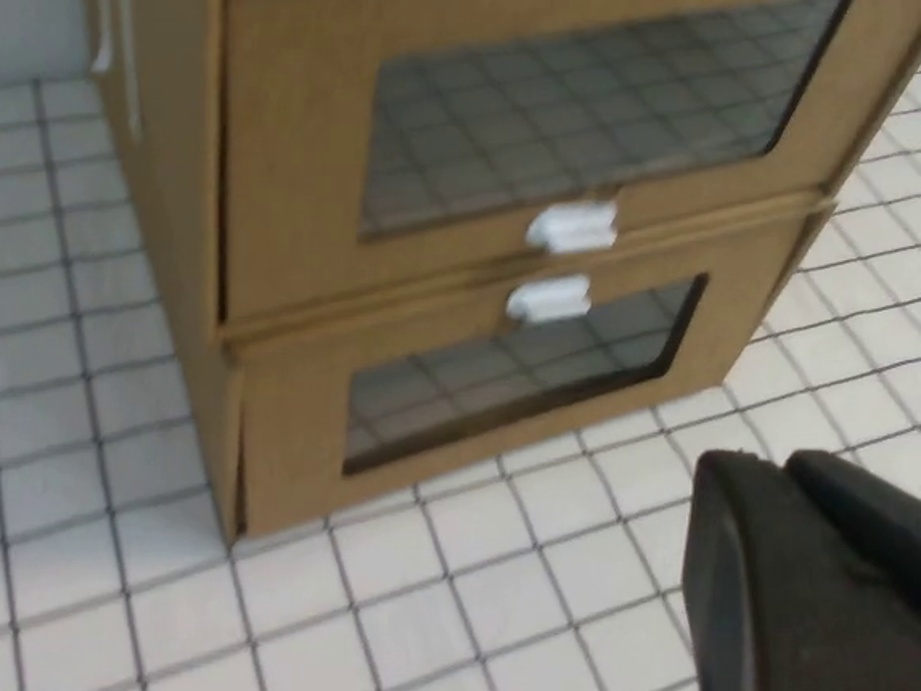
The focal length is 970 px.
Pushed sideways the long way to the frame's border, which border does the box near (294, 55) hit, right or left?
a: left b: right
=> b: right
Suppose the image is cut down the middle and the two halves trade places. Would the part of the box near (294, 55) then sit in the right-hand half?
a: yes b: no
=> a: yes
